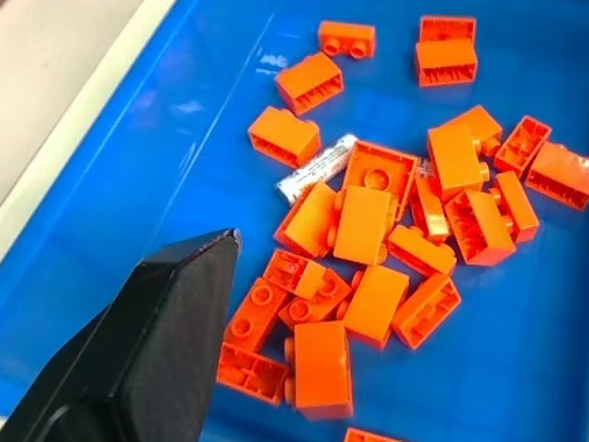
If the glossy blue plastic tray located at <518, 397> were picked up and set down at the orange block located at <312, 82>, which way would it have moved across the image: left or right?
Left
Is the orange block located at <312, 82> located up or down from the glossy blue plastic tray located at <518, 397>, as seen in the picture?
Up
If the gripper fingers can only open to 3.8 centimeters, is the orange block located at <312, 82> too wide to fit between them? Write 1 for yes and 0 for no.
0
